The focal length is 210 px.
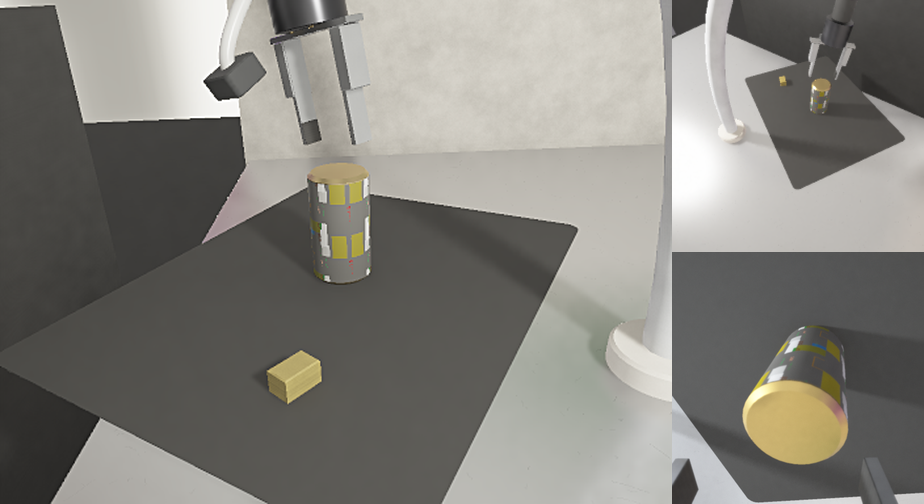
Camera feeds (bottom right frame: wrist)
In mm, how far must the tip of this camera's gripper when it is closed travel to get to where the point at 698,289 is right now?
206

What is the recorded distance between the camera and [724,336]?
0.240 meters

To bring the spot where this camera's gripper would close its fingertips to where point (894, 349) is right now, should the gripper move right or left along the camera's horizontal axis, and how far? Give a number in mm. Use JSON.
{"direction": "right", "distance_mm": 108}

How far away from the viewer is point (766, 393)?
117 mm

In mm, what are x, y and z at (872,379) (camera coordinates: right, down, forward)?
(83, 1, 234)

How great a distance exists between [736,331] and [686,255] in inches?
3.30

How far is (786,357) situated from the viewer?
5.77 inches

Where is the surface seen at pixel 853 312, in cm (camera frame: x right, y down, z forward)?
(5.4, -6.3, 20.4)

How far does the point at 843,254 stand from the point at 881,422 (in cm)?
19.0

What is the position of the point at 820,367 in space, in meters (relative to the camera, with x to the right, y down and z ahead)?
(0.015, -0.007, 0.134)

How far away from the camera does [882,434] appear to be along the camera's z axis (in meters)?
0.269

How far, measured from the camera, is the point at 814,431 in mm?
123

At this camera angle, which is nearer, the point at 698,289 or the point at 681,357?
the point at 698,289

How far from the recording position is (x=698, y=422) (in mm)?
317

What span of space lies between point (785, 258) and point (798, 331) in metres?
0.066

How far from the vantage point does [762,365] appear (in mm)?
250

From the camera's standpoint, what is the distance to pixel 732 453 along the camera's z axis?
1.111ft

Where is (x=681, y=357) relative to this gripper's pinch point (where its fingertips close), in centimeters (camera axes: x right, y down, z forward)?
(-13.7, -7.2, 16.4)

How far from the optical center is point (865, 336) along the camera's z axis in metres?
0.213

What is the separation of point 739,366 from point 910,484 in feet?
0.956

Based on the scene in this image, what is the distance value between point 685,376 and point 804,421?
0.724 ft

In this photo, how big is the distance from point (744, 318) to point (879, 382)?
0.540 ft

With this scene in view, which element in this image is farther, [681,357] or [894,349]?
[681,357]
